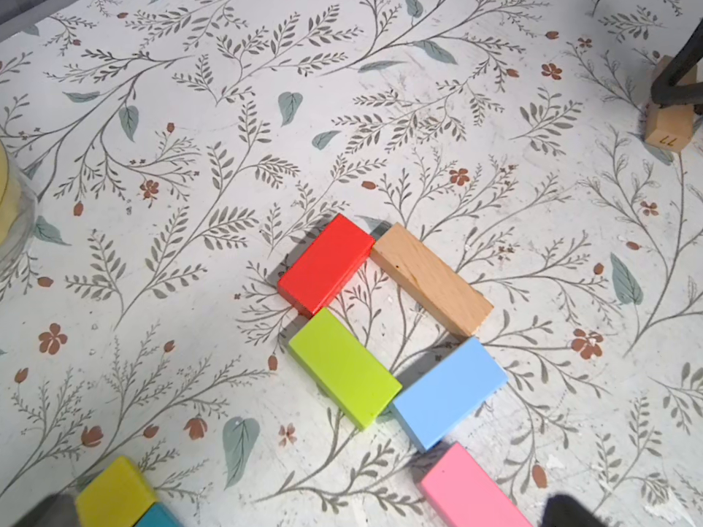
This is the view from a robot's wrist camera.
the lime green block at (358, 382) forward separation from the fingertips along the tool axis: 14.2 centimeters.
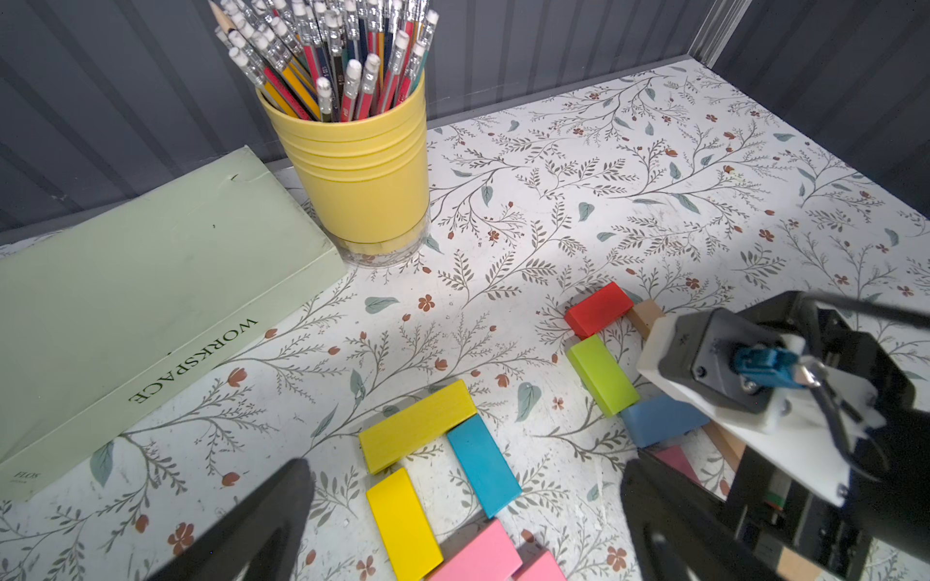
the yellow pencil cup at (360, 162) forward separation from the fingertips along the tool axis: 17.6 centimeters.
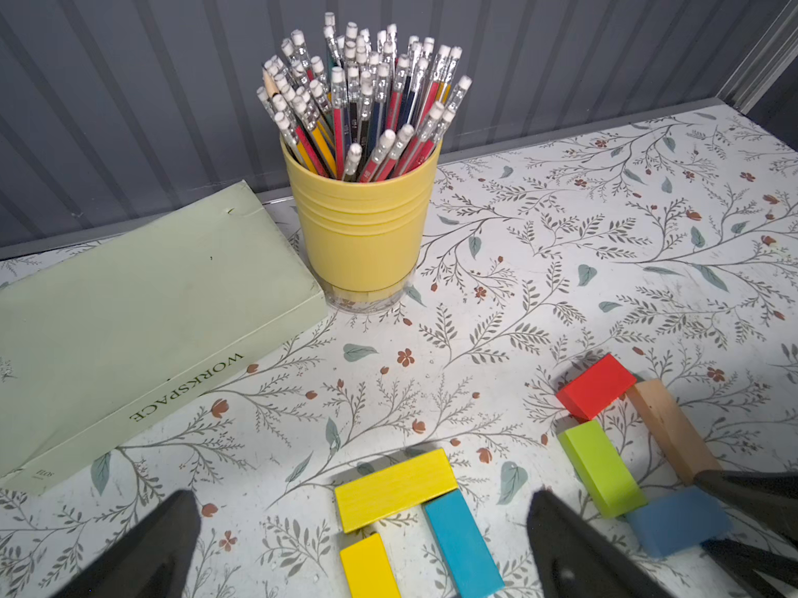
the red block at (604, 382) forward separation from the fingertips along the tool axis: 17.6 centimeters.
